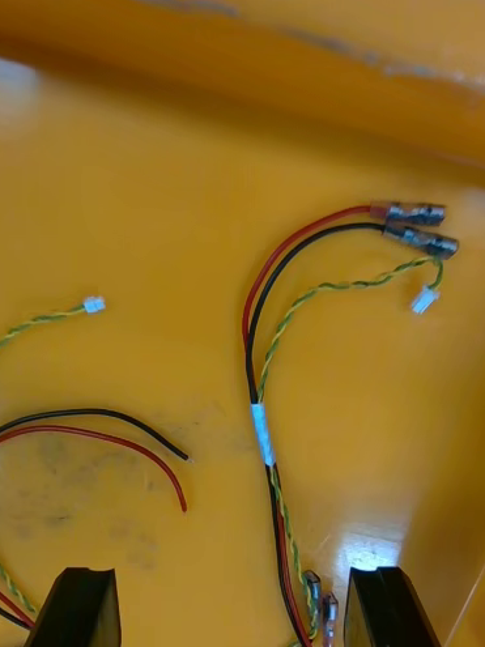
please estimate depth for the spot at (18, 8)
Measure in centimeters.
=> 11 cm or so.
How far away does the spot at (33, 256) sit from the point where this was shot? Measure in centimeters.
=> The camera is 16 cm from the spot at (33, 256).
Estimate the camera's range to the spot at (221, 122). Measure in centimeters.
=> It's 15 cm away.
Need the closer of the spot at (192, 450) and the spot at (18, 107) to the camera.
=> The spot at (18, 107) is closer to the camera.
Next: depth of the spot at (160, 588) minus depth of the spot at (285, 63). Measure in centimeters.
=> It's 9 cm deeper.
